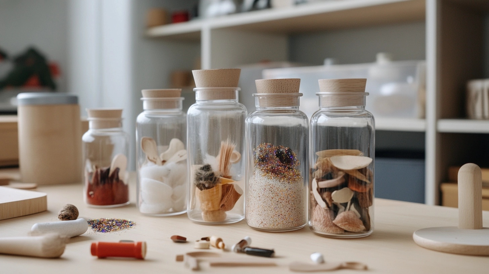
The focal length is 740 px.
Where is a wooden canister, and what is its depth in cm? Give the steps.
Pixel: (49, 138)
Edges: (45, 92), (53, 183)
Size in the image = √((53 - 45)² + (183 - 92)²) = 91 px
Real size ≈ 13.4 cm
Distance from the camera = focal length · real size / size in the image = 740 · 13.4 / 91 = 109.0 cm
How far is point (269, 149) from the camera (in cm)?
75.5
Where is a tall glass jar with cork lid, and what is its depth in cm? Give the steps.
Pixel: (341, 161)
Edges: (341, 237), (343, 79)
Size in the image = √((343 - 341)² + (237 - 79)²) = 158 px
Real size ≈ 15.8 cm
Distance from the camera = focal length · real size / size in the image = 740 · 15.8 / 158 = 74.0 cm
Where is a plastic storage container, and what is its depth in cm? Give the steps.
Pixel: (380, 85)
Edges: (263, 75), (424, 89)
Size in the image = √((424 - 263)² + (89 - 75)²) = 162 px
Real size ≈ 32.7 cm
Distance from the camera = focal length · real size / size in the image = 740 · 32.7 / 162 = 149.4 cm
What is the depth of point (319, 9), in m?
1.577
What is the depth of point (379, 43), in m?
1.803
